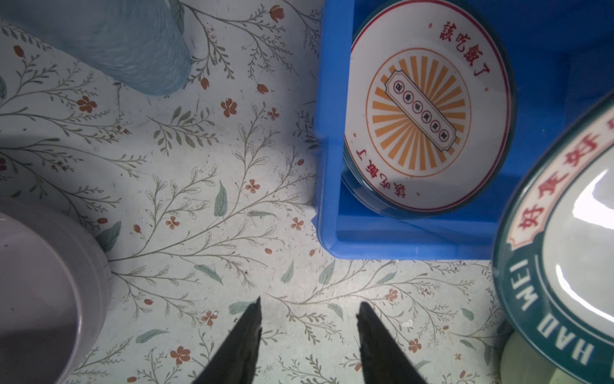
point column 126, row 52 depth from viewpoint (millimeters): 137
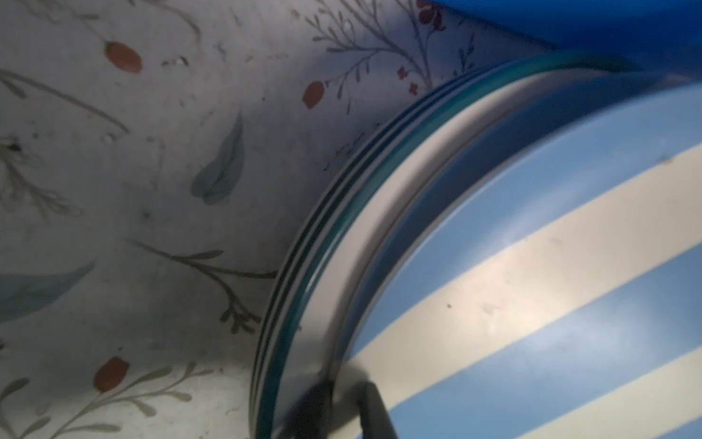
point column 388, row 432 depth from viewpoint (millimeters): 74
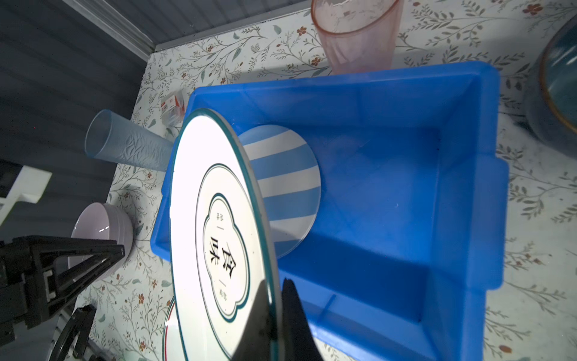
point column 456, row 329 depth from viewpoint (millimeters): 147
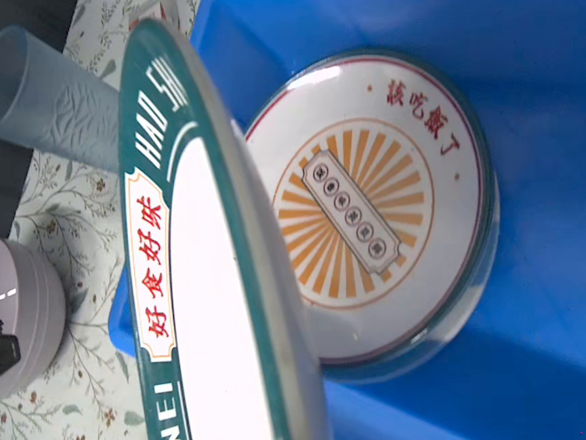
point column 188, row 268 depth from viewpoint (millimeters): 172
